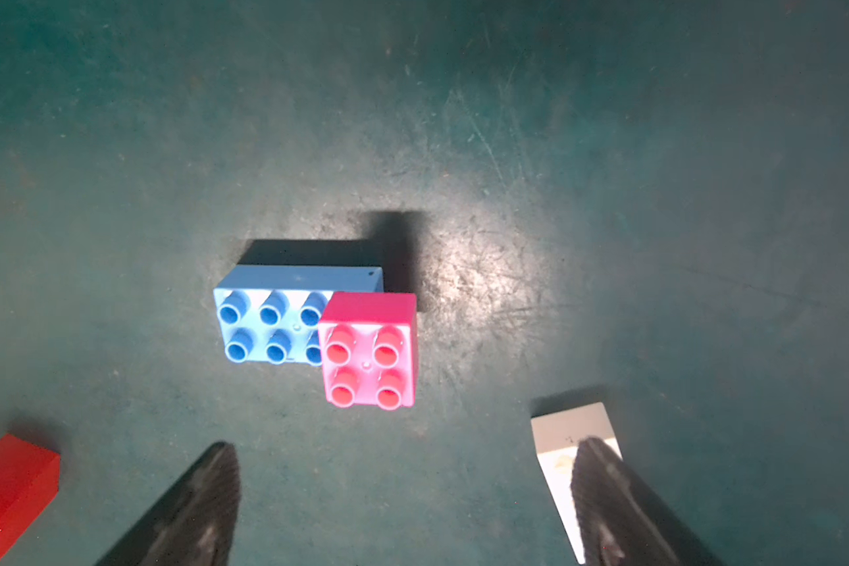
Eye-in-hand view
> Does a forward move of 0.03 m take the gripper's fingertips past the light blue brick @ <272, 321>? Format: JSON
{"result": false}
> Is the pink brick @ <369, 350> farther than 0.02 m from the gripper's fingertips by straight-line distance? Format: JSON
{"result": true}
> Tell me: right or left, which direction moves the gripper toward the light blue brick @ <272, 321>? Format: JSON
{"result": "left"}
